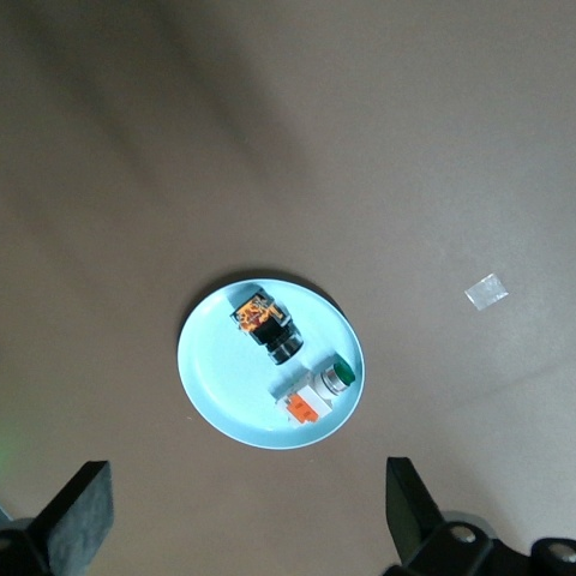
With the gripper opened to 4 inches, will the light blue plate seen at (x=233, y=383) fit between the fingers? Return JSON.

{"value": false}

